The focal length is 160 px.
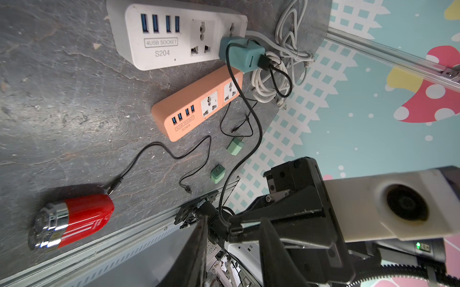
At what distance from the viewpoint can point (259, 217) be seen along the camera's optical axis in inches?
5.21

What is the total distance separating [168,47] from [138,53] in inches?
1.14

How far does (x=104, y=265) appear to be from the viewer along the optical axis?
32.6cm

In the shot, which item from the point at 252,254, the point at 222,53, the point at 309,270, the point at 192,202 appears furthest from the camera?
the point at 192,202

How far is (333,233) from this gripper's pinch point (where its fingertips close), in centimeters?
9.2

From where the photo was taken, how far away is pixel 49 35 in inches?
4.63

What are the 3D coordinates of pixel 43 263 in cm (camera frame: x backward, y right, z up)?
(-21.7, -25.5, -15.7)

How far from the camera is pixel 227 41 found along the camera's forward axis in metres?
0.20

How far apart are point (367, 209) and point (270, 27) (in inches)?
13.00

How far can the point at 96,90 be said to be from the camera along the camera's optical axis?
0.515ft

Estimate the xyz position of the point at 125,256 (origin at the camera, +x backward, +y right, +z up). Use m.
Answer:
(-0.367, -0.244, -0.252)

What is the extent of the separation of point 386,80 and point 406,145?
23.4 cm

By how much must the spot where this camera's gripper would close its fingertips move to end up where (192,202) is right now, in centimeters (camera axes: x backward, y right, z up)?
(-40.0, -12.2, -13.2)

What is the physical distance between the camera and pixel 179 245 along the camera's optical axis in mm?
656

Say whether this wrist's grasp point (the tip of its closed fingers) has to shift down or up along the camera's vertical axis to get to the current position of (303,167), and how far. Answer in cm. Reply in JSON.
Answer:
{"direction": "up", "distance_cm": 2.4}

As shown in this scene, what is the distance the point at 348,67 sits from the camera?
2.173ft

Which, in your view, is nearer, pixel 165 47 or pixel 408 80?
pixel 165 47

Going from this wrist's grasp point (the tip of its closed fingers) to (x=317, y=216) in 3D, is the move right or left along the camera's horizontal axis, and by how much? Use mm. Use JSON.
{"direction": "right", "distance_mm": 75}

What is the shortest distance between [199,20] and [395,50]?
767 mm

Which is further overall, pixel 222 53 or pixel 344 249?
pixel 222 53

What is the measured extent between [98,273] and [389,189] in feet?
1.60

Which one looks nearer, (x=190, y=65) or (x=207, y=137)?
(x=190, y=65)

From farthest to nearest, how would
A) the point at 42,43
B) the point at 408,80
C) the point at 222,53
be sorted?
the point at 408,80 > the point at 222,53 > the point at 42,43

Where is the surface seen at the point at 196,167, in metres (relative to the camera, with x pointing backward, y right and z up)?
(-0.403, -0.088, -0.066)

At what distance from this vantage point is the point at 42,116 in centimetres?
13.8

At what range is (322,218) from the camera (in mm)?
136

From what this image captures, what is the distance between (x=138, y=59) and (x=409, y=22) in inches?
29.05
